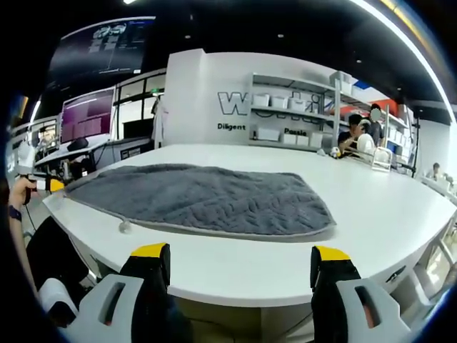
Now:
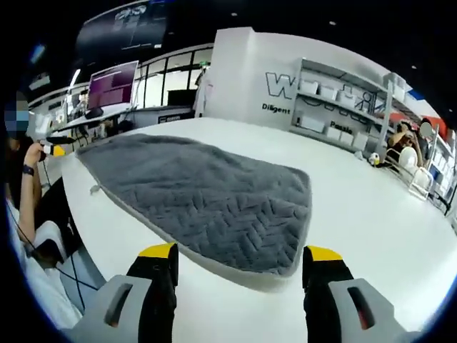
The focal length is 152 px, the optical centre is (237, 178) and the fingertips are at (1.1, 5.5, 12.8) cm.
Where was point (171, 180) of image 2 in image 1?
[210, 198]
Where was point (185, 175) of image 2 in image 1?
[216, 192]
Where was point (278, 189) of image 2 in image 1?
[288, 188]
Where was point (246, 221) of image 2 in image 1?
[289, 209]
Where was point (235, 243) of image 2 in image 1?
[296, 222]
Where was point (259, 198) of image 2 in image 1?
[287, 194]
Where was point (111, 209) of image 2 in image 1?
[169, 237]
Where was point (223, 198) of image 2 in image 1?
[267, 199]
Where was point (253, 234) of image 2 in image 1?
[300, 214]
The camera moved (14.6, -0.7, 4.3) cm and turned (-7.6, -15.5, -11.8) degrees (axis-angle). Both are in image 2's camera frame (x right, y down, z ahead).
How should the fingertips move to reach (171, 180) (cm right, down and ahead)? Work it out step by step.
Same point in image 1: (210, 198)
Lens distortion: small
Corrected for the turn = (210, 198) rotated by (7.6, 15.5, 11.8) degrees = (250, 176)
Disparity in x = 250 - 171 = 79 px
Pixels from centre = 250 - 237 = 13 px
Depth = (focal length * move right - pixels from centre * move ahead) / disparity = (152 * 14.6 - 13 * 4.3) / 79 = (2219.2 - 55.9) / 79 = 2163.3 / 79 = 27.4 cm
Right of the camera ≈ -12.6 cm
Down from the camera ≈ 0.4 cm
From the fingertips = (right, down, depth) - fingertips = (-12.6, 0.4, 27.4) - (1.1, 5.5, 12.8) = (-13.7, -5.1, 14.6) cm
Would closing now pinch that exact spot? no
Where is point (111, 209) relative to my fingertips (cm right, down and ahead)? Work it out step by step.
Same point in image 1: (169, 237)
Lens distortion: too large to triangulate
Estimated depth ≈ 17.5 cm
Right of the camera ≈ -20.1 cm
Down from the camera ≈ 4.9 cm
From the fingertips = (right, down, depth) - fingertips = (-20.1, 4.9, 17.5) - (1.1, 5.5, 12.8) = (-21.2, -0.6, 4.7) cm
Would closing now pinch that exact spot? no
